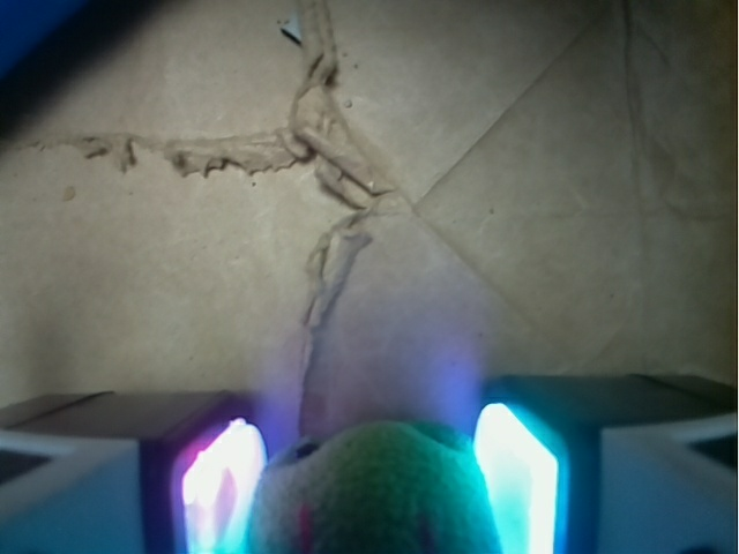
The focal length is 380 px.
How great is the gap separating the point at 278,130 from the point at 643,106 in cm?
6.7

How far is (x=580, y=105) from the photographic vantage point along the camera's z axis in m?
0.065

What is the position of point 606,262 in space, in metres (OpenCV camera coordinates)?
(0.046, -0.004, 0.067)

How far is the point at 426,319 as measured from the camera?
6.7 cm

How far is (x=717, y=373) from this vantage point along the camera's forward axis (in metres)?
0.069

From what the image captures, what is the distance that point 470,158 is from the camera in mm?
64

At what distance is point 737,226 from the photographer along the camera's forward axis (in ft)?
0.220

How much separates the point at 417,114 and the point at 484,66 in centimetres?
1.5

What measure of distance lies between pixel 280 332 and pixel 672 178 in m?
0.078

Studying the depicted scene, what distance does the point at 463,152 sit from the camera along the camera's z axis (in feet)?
0.211

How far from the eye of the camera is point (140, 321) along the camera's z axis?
65mm

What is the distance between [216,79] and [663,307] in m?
0.091

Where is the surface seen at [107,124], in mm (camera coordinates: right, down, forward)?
(-42, -27, 63)

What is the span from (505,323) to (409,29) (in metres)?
0.053

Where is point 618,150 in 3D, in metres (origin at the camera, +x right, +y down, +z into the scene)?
(0.048, -0.024, 0.066)

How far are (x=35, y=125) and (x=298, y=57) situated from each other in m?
0.049

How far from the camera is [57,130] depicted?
0.063 meters

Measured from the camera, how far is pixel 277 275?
2.57 inches
